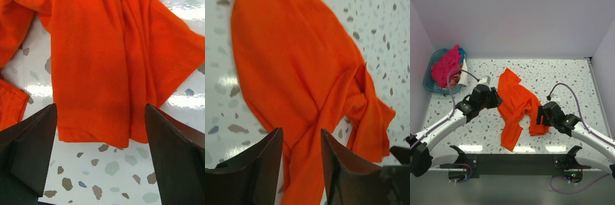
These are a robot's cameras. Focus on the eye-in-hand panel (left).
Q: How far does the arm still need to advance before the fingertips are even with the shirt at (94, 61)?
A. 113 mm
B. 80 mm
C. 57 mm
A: C
